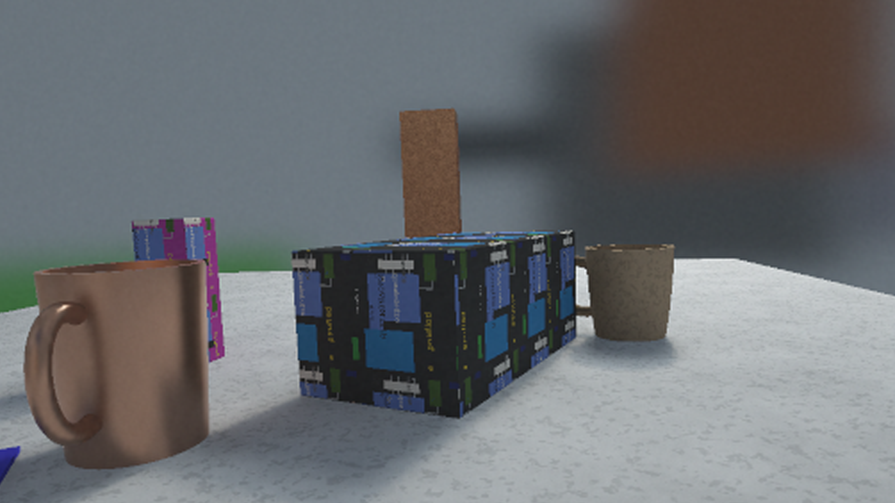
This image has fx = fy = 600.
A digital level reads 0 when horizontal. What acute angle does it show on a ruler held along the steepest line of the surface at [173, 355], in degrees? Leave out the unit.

87

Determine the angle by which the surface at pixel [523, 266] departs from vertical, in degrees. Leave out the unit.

0

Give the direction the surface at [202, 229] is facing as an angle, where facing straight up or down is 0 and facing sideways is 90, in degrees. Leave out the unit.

90

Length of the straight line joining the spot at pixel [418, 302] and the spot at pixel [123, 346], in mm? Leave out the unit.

148

